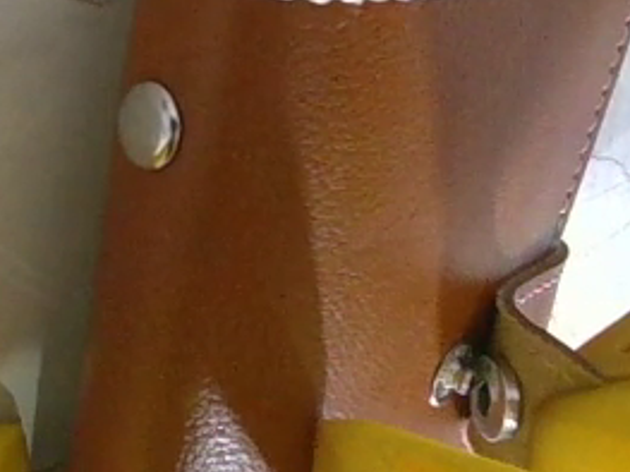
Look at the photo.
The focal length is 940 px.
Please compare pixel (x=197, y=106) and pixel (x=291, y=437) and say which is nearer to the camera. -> pixel (x=197, y=106)
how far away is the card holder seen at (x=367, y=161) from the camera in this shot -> 82 millimeters
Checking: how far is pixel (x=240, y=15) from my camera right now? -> 66 millimeters
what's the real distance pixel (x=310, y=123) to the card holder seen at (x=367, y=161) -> 10 millimeters
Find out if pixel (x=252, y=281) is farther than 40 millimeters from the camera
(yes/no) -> yes
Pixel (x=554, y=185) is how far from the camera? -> 123 millimeters
